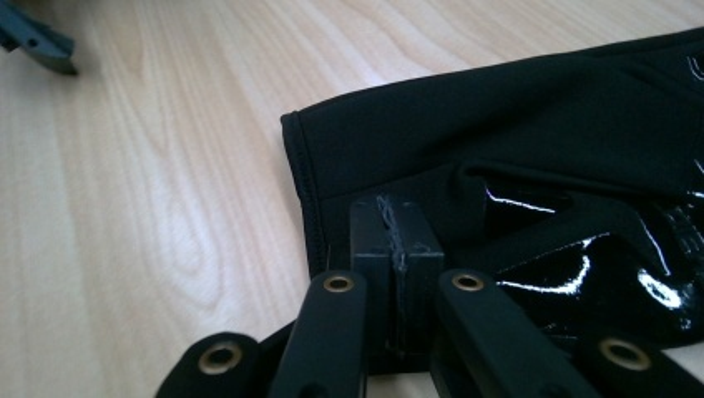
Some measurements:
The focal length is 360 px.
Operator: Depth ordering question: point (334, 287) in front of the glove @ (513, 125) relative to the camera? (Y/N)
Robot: Y.
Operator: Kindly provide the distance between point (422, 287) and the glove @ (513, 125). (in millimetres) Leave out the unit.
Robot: 82
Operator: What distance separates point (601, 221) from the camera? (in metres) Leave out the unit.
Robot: 0.098
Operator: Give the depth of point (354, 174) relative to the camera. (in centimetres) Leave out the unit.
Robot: 11.7
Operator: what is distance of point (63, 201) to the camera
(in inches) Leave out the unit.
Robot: 5.3
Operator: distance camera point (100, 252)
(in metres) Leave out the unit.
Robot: 0.124
